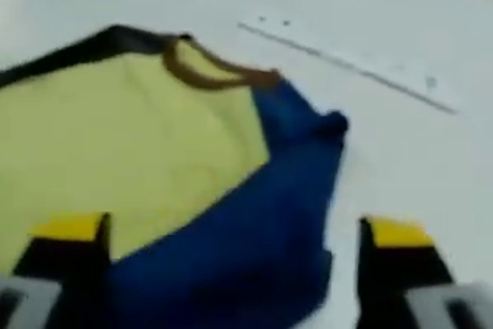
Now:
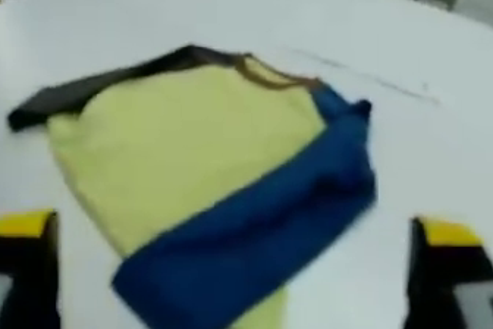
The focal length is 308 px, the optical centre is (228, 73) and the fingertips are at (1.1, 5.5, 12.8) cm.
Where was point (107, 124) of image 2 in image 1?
out of view
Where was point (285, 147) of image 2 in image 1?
[208, 180]
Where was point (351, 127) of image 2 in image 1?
[313, 155]
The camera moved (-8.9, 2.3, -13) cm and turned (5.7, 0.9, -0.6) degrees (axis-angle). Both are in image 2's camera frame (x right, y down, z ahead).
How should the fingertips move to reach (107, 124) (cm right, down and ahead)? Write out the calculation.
Same point in image 1: out of view, so can't triangulate
Depth ≈ 32.7 cm
Right of the camera ≈ -13.6 cm
Down from the camera ≈ 5.7 cm
Offset = (right, down, depth) - fingertips = (-13.6, 5.7, 32.7) - (1.1, 5.5, 12.8) = (-14.7, 0.2, 19.9) cm
Would closing now pinch that exact spot? no
